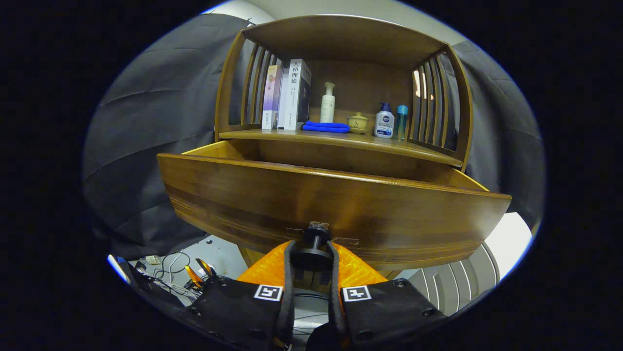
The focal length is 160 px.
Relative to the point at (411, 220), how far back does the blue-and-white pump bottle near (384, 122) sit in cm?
31.3 cm.
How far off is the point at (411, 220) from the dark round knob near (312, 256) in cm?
10.2 cm.
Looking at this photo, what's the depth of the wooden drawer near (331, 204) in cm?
13.7 cm.
